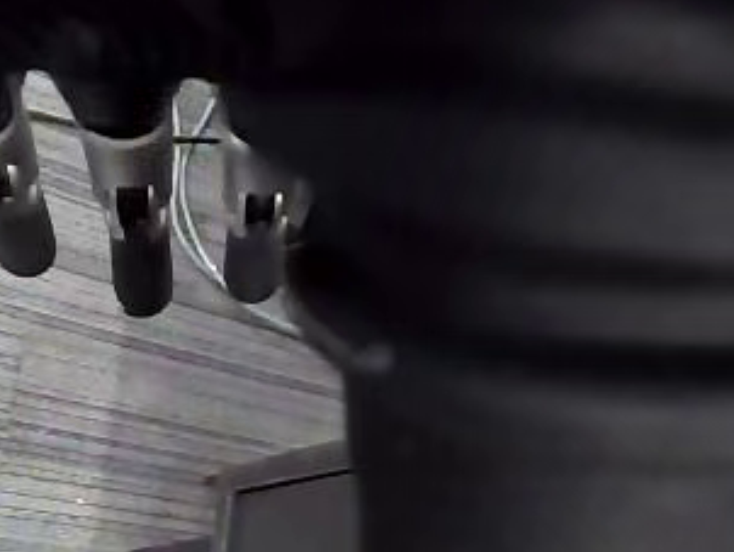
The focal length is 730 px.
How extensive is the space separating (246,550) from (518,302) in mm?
355

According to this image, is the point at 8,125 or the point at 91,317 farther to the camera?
the point at 91,317

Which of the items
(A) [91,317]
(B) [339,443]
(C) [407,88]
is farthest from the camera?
(A) [91,317]

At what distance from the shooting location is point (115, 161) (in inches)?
5.77

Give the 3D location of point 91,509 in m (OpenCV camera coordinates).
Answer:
(-0.223, 0.189, 0.554)

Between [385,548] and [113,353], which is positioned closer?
[385,548]

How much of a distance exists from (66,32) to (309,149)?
41mm

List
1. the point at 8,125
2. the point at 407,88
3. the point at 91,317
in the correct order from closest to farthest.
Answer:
1. the point at 407,88
2. the point at 8,125
3. the point at 91,317

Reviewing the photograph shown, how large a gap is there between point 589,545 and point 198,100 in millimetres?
710

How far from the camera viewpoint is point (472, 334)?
0.068 meters

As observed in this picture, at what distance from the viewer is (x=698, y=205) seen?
63mm

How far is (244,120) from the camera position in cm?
7.9

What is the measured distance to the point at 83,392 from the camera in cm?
57.9

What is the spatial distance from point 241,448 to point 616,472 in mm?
619

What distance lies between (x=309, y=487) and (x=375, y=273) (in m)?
0.317

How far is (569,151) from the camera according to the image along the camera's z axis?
60 millimetres

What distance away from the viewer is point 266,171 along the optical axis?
5.32 inches

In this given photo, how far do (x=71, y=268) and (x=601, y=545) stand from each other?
0.598m

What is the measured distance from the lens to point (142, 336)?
62.5cm

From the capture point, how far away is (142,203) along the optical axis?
0.159 metres

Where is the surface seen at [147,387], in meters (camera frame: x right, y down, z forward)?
(-0.190, 0.096, 0.615)

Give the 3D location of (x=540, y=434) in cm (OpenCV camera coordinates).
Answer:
(1.5, 1.4, 6.7)

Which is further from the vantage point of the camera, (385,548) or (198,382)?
(198,382)
